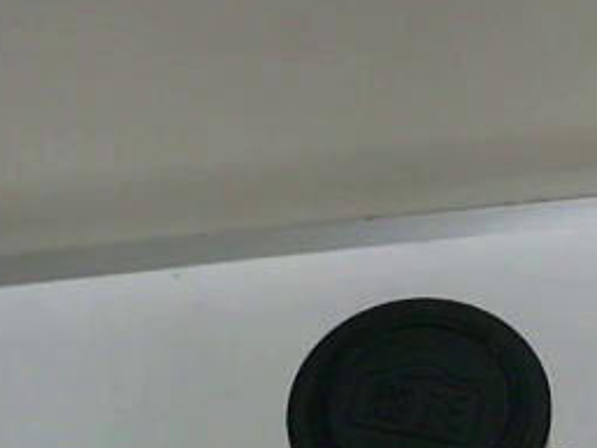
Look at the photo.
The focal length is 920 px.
Q1. Taking depth into account, what's the distance between the point at (42, 186) and the point at (47, 323) (m)? Digits only.
A1. 0.072

Q2. What distance is there between the point at (121, 379) and the point at (70, 263) (m)? Digits only.
A2. 0.091

Q3. Which would the camera see as farther away: the point at (268, 412) or the point at (31, 258)?
A3. point at (31, 258)

Q4. the depth at the point at (42, 186) (m)? Digits only.
A4. 0.518

